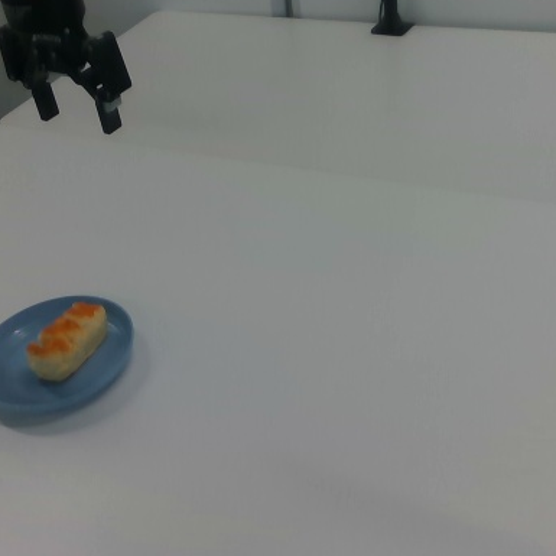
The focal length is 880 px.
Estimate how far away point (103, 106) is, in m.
0.87
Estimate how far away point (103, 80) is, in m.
0.84
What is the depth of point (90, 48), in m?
0.82
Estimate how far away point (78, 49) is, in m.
0.84
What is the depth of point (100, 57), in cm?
82.5
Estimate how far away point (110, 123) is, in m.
0.88
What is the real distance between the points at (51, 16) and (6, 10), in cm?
4.6
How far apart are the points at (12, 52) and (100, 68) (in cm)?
12.5
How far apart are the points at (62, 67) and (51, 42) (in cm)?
2.6
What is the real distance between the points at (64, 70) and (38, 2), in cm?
7.5
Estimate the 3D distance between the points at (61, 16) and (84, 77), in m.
0.06
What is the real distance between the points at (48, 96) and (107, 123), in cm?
9.4
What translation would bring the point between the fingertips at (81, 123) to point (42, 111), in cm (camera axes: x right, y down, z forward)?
-4.3, -1.3, 1.0
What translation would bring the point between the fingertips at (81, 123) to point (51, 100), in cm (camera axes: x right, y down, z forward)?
-3.6, -2.6, 1.7
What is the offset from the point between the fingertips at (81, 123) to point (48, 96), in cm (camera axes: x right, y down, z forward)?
-3.8, -3.0, 1.3
